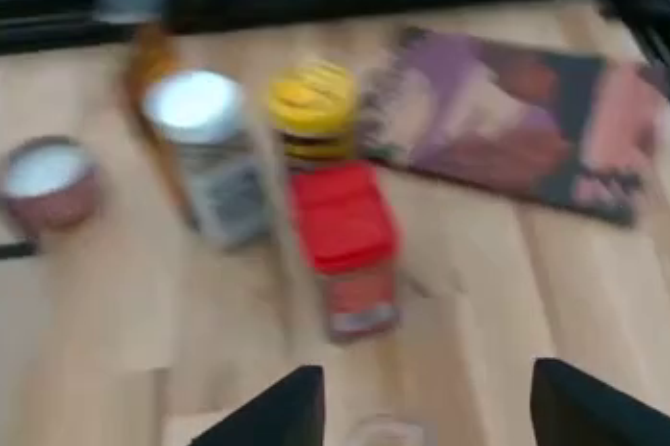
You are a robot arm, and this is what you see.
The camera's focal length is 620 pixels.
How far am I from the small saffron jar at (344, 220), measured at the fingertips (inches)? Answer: Close to 8.3 in.
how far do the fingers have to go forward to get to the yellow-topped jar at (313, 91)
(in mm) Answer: 245 mm.
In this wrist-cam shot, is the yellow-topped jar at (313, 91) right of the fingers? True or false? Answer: false
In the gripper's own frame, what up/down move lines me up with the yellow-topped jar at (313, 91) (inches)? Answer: Move 1.5 in up.
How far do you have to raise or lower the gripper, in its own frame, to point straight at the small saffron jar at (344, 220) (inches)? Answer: Go 0.9 in down.
